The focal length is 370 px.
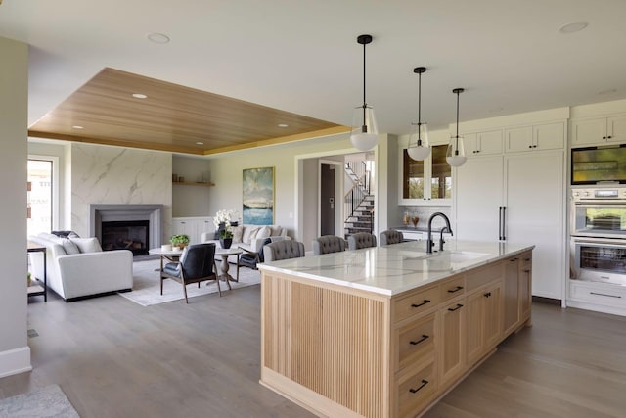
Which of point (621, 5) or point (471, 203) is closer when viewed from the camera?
point (621, 5)

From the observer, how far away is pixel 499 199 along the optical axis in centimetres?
539

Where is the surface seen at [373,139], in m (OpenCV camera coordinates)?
(0.48, -0.56, 3.00)

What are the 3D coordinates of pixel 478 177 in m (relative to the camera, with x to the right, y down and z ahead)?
(2.48, -0.47, 5.58)

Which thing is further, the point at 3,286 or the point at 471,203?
the point at 471,203

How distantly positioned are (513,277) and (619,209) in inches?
81.2

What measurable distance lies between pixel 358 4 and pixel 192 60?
164cm

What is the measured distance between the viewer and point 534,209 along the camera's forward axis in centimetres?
509

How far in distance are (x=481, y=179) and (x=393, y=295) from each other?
13.7 ft

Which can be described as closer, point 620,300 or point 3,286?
point 3,286

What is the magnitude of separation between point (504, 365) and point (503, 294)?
62cm

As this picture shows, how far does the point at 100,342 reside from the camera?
3.60 m

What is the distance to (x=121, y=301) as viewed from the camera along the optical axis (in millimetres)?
5047

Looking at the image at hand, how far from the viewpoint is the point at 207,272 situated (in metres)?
5.17

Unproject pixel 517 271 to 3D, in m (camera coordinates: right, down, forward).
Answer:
(2.07, 0.63, 3.77)

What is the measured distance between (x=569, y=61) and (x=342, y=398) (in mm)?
3371

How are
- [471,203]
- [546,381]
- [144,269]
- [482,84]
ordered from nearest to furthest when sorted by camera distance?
[546,381], [482,84], [471,203], [144,269]

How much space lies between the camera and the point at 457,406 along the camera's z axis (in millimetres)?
2504

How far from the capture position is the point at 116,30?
2705mm

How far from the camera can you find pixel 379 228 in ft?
22.1

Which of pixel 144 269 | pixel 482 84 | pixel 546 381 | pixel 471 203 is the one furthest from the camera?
pixel 144 269

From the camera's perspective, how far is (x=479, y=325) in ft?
9.83

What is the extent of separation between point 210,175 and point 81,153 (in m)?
3.46
